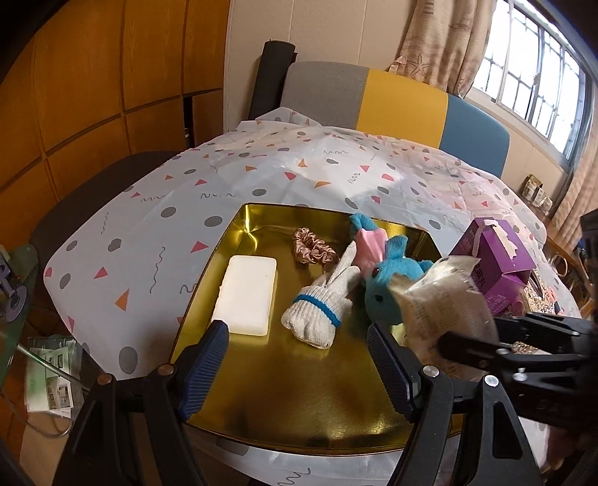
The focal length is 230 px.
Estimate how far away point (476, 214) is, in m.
0.52
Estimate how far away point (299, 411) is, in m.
0.17
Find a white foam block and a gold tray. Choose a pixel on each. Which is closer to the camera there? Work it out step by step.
White foam block: pixel (243, 303), depth ≈ 23.3 cm
Gold tray: pixel (281, 393), depth ≈ 18.6 cm
Compare the depths: 18.6 < 23.3
Answer: gold tray
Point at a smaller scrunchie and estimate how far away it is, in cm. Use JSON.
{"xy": [310, 248], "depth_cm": 29.5}
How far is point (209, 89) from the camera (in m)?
1.00
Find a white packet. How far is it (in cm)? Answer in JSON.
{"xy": [445, 301], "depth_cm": 13.0}
